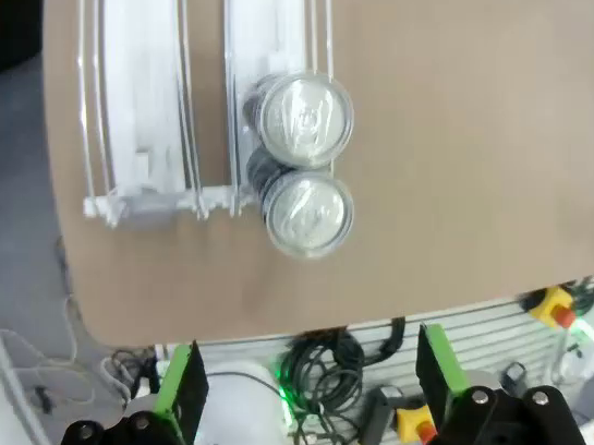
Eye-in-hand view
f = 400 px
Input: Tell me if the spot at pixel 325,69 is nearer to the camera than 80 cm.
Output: Yes.
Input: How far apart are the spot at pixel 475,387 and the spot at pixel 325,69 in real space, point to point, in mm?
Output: 321 mm.
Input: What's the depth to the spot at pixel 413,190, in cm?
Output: 41.3 cm.
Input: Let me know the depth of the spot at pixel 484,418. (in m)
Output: 0.085 m.
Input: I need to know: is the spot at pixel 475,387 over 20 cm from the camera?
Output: No.
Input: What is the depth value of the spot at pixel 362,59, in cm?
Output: 35.8 cm.
